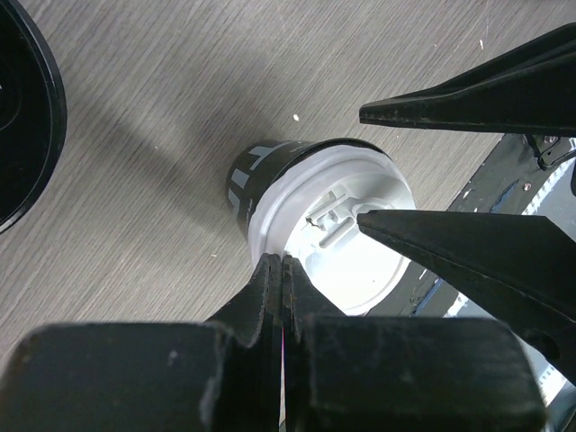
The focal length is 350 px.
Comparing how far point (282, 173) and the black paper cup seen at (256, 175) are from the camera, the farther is the black paper cup seen at (256, 175).
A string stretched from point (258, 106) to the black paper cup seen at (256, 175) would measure 75 mm.
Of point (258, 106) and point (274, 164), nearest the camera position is point (274, 164).
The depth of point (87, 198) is 207 mm.
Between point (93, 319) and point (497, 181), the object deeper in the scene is point (497, 181).
